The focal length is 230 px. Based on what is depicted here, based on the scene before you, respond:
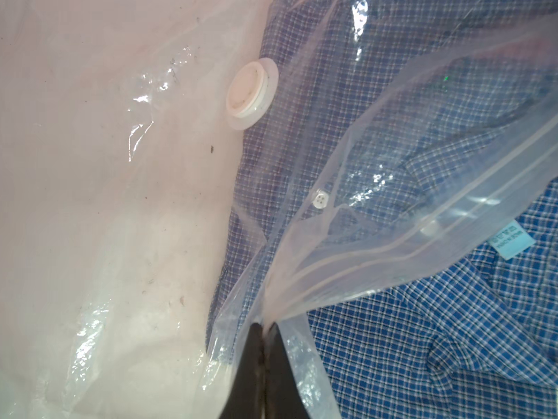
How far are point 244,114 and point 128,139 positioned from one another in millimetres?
117

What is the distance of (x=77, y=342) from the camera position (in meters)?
0.209

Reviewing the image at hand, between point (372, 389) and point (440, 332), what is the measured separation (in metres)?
0.054

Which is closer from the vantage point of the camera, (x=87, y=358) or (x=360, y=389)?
(x=360, y=389)

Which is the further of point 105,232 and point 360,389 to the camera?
point 105,232

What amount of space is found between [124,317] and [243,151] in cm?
18.2

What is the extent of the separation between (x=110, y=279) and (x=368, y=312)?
22.3cm

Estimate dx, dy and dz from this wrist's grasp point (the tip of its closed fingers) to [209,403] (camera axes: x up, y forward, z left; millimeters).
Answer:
(-109, 106, 53)

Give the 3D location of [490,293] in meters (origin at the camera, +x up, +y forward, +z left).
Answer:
(-0.044, 0.144, -0.118)

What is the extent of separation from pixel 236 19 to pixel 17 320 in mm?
346

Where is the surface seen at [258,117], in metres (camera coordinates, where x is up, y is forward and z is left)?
(0.073, 0.195, 0.018)

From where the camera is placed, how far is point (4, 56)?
22.3 centimetres

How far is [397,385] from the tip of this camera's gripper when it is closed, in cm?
11.3

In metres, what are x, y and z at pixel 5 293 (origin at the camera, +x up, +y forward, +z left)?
(-0.080, 0.215, 0.280)

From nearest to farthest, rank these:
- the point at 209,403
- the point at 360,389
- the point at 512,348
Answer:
the point at 512,348, the point at 360,389, the point at 209,403

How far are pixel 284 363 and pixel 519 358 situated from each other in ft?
0.472

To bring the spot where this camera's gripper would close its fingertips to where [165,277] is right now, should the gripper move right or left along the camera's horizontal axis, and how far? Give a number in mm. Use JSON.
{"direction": "left", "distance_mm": 96}

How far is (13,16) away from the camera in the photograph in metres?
0.224

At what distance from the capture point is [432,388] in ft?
0.489

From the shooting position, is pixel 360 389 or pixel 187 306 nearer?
pixel 360 389

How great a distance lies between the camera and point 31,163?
21.7cm

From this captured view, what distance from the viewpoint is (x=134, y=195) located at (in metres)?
0.209

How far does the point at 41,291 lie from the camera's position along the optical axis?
0.212m

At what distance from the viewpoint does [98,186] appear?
212 mm

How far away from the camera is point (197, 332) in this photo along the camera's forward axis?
20.3cm

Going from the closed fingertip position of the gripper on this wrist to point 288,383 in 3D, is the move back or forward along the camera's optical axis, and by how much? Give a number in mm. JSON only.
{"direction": "back", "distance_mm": 29}

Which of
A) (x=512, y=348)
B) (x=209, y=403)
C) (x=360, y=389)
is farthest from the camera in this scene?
(x=209, y=403)
